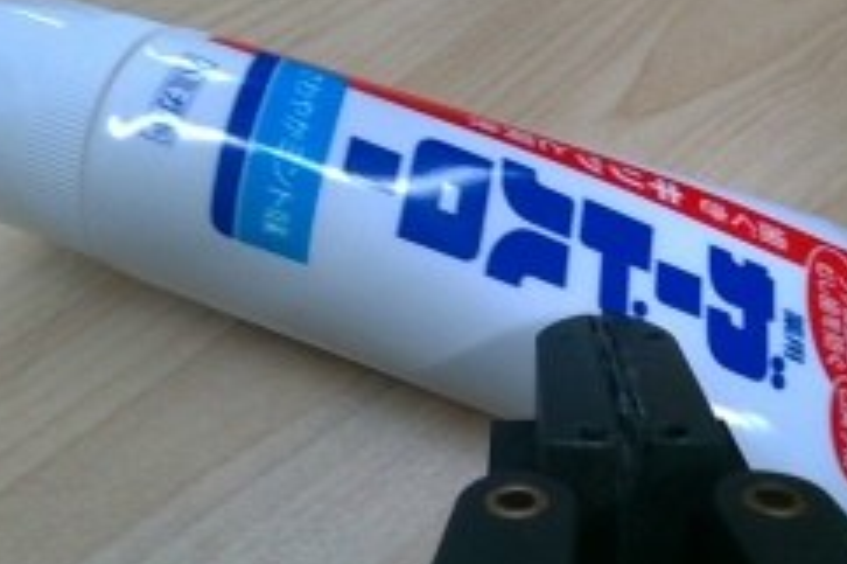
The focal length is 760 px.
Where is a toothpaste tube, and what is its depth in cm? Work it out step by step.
Pixel: (425, 232)
Edge pixels: (387, 368), (470, 118)
Size in pixels = sqrt((470 - 387)^2 + (368 - 118)^2) = 263 px
Actual size ≈ 3.9 cm
Depth = focal length * actual size / size in pixels = 760 * 3.9 / 263 = 11.3 cm
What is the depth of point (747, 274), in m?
0.116
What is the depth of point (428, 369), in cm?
11.0
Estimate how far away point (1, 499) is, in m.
0.117
